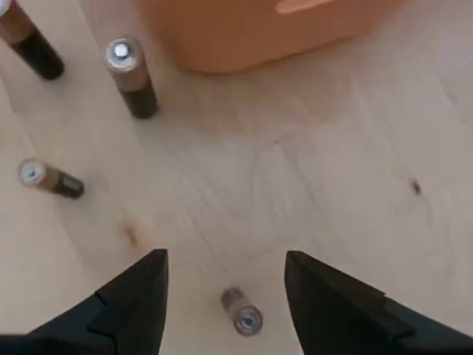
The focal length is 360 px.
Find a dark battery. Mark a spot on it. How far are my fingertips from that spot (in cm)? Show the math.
Where the fingertips would meet: at (230, 260), depth ~ 10.9 cm
Dark battery: at (123, 58), depth ~ 11.8 cm
Forward = object depth - fingertip depth = 11.8 - 10.9 = 0.9 cm
Right of the fingertips ~ -3.4 cm
Down from the fingertips ~ -6.5 cm
Straight-line distance = sqrt(forward**2 + right**2 + down**2) = sqrt(0.9**2 + (-3.4)**2 + (-6.5)**2) = 7.4 cm
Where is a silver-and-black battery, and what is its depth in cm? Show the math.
Pixel: (243, 313)
Edge pixels: (229, 287), (255, 333)
Size in the image = sqrt((255 - 229)**2 + (333 - 287)**2) = 53 px
Actual size ~ 2.3 cm
Distance = focal length * actual size / size in the image = 360 * 2.3 / 53 = 15.6 cm
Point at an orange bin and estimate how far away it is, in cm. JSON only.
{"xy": [223, 36], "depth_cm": 12.7}
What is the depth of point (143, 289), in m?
0.077
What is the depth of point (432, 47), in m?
0.167
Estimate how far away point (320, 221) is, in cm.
15.9
